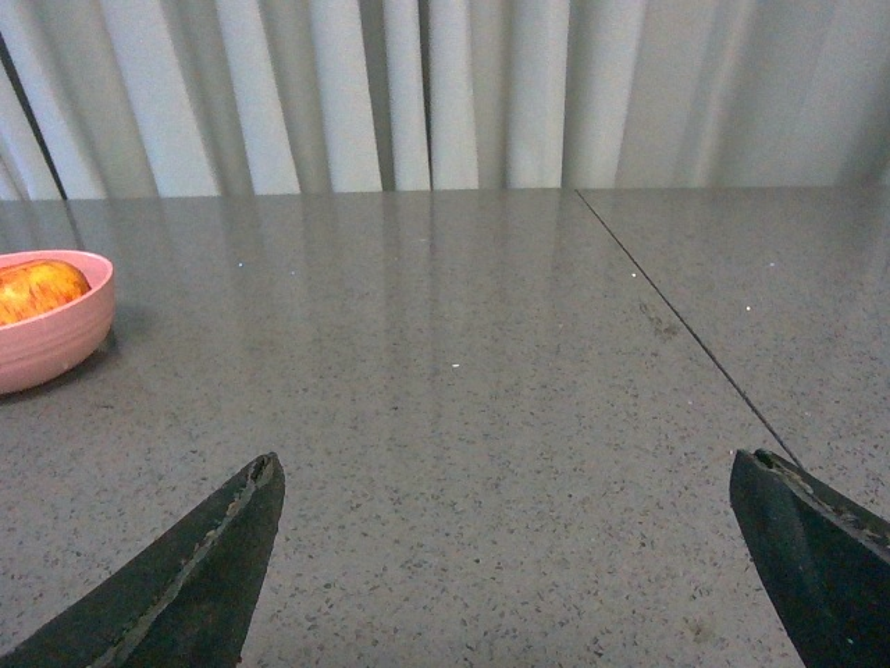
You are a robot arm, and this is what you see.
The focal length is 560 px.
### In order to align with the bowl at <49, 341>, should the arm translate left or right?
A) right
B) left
B)

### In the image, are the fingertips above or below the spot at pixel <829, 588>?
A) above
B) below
A)

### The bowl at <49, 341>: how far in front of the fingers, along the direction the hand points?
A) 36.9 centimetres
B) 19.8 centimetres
B)

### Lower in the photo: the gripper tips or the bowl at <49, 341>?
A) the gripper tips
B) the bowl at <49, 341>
A)

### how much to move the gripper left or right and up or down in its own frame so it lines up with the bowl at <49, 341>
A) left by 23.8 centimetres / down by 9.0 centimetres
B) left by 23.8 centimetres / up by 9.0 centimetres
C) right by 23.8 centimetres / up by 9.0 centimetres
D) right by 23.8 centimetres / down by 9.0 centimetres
A)

